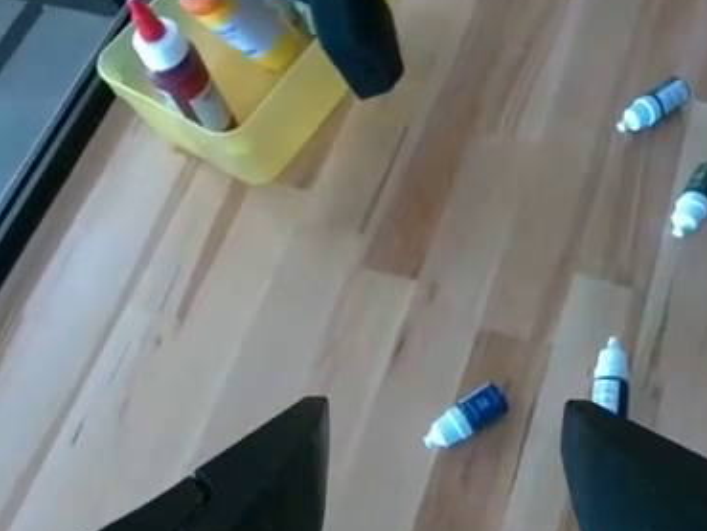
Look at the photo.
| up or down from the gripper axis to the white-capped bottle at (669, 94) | up |
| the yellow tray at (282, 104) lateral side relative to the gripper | left |
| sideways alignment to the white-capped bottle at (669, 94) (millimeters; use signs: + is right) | +161 |
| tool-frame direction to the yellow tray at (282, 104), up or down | up |
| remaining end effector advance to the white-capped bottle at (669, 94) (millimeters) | 322 |
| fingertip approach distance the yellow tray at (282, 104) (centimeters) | 32 |
